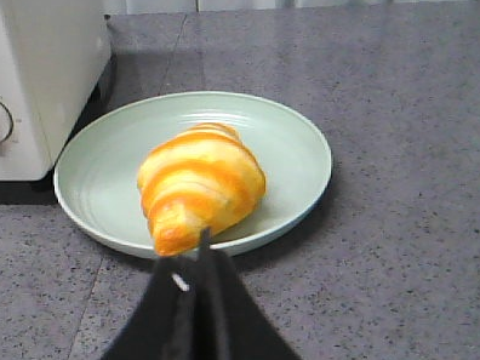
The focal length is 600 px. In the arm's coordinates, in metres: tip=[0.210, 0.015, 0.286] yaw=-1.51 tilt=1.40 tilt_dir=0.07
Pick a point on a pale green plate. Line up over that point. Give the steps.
Pale green plate: at (285, 146)
Spot straight below the gripper: below the picture
Gap right in the picture ≈ 0.058 m
Gap up in the picture ≈ 0.306 m
Picture right, in the arm's axes = (cos(yaw), sin(yaw)) = (cos(-1.51), sin(-1.51)) = (0.061, -0.998)
Picture up, in the arm's axes = (-sin(yaw), cos(yaw)) = (0.998, 0.061)
Move = gap right × picture right + gap up × picture up = 0.058 × (0.061, -0.998) + 0.306 × (0.998, 0.061) = (0.309, -0.039) m
Target = tip + move = (0.210, 0.015) + (0.309, -0.039) = (0.519, -0.024) m
Distance to move = √(0.309² + (-0.039)²) = 0.311 m
Lined up already (within 0.02 m)? 0.311 ≥ 0.02, so no
